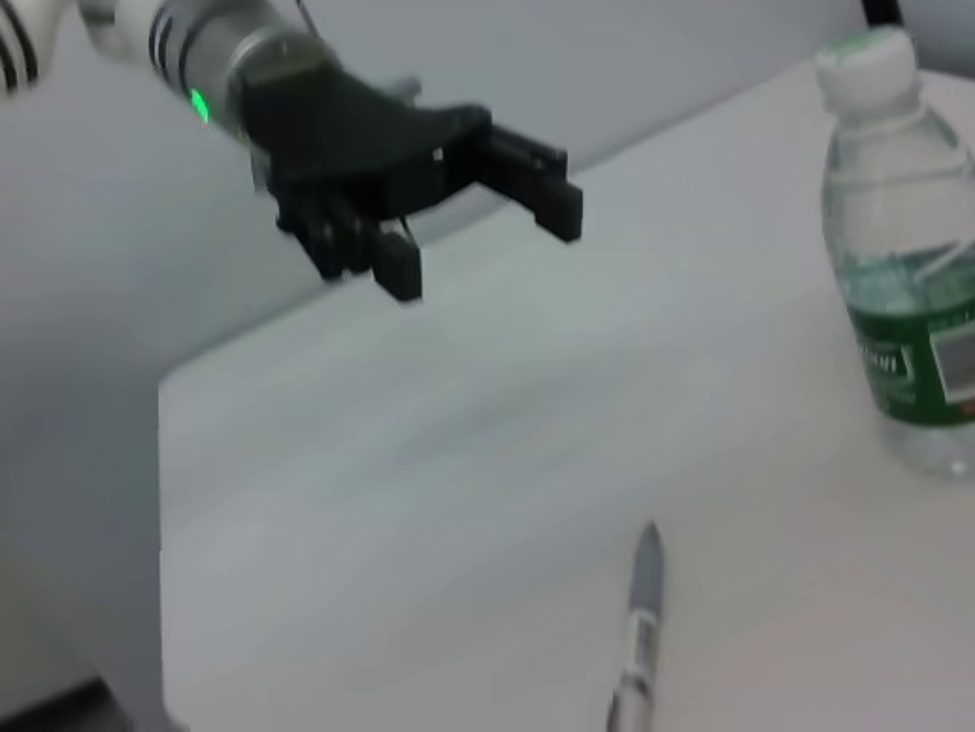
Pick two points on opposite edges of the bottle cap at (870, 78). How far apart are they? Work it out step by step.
Actual size: about 2.8 cm
Opposite edges: (856, 36), (881, 107)
Apparent size = sqrt((881 - 856)^2 + (107 - 36)^2) = 75 px
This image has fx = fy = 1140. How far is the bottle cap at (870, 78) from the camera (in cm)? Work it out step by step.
Distance = focal length * actual size / apparent size = 1140 * 2.8 / 75 = 42.6 cm
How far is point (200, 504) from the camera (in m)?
0.676
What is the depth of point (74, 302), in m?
0.855
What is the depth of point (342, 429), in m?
0.685
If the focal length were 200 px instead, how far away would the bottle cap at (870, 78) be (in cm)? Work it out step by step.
Distance = focal length * actual size / apparent size = 200 * 2.8 / 75 = 7.5 cm
